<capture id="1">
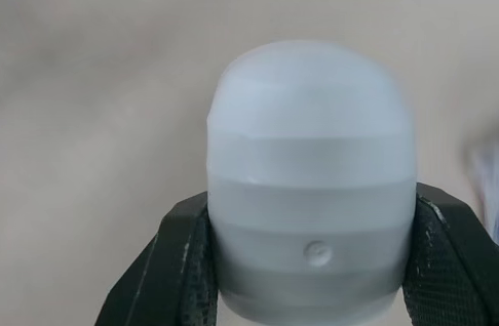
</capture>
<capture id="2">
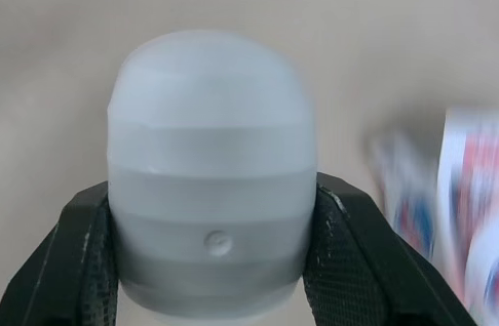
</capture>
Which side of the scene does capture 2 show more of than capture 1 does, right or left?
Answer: Right.
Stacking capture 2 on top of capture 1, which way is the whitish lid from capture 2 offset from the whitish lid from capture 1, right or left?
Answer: Left.
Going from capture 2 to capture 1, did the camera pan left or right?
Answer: Left.
